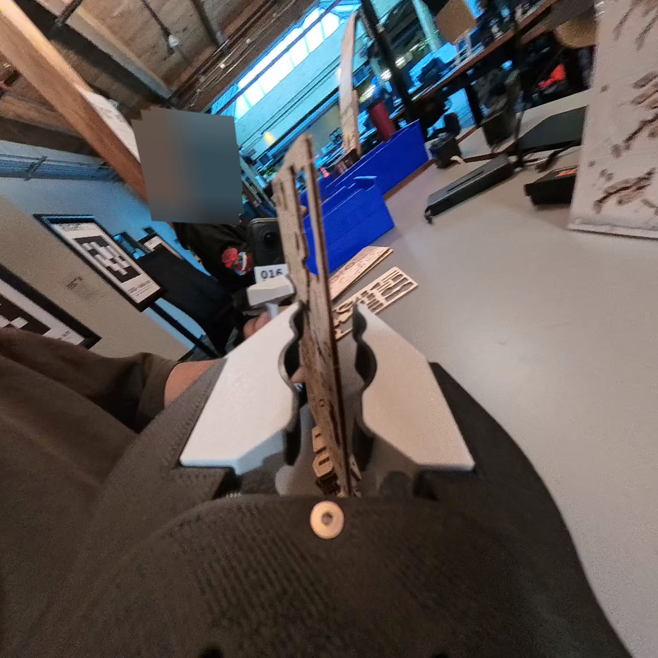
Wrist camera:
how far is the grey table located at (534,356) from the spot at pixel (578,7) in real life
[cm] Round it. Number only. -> 29
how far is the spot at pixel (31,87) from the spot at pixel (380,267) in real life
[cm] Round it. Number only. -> 490
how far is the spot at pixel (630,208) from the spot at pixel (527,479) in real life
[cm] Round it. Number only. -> 28
